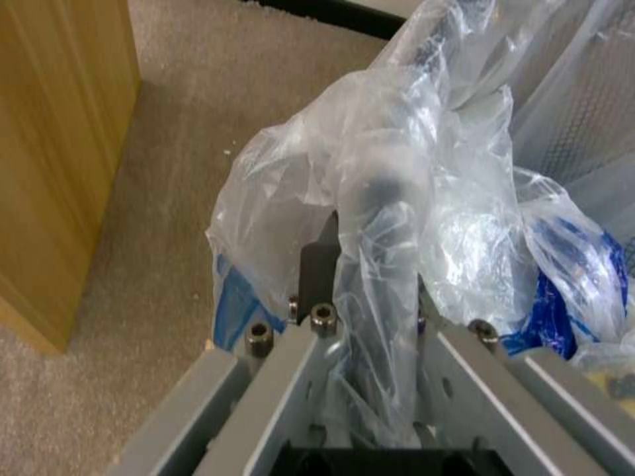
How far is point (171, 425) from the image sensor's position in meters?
0.067

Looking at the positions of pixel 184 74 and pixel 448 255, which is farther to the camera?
pixel 184 74

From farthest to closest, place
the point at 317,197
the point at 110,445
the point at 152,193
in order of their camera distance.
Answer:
1. the point at 152,193
2. the point at 110,445
3. the point at 317,197

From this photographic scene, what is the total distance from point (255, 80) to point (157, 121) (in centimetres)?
20.6

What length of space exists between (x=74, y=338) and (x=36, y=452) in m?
0.099

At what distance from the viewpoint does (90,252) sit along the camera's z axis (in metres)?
0.449

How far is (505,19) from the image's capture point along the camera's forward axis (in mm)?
144

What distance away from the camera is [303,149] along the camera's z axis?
0.137 metres

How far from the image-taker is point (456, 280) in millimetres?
146

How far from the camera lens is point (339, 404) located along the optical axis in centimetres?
9.9

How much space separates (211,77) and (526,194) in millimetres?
622

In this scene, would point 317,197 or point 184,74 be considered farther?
point 184,74

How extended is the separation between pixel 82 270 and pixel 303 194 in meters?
0.431

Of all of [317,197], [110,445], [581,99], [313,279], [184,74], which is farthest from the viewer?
[184,74]

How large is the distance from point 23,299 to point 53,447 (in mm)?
138

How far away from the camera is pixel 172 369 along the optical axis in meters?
0.423

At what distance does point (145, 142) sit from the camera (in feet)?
1.816

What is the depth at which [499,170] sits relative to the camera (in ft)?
0.538

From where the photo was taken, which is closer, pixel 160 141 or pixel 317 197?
pixel 317 197

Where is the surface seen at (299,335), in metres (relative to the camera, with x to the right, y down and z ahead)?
(-0.005, 0.020, 0.091)

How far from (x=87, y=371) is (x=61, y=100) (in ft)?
0.802

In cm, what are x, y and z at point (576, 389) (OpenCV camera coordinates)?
(5.8, 2.5, 7.3)

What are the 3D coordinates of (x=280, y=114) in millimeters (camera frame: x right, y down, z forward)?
(-75, -189, 649)
